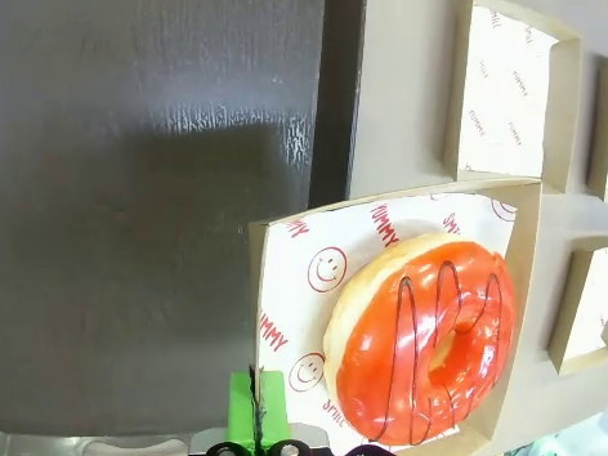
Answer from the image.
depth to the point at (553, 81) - 14 inches.
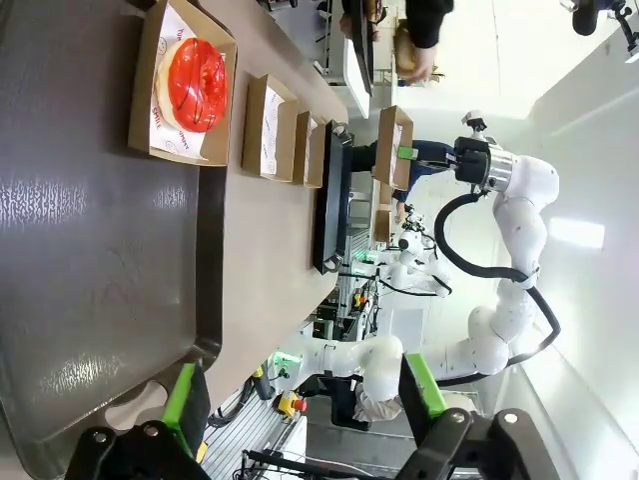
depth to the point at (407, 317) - 108 inches.
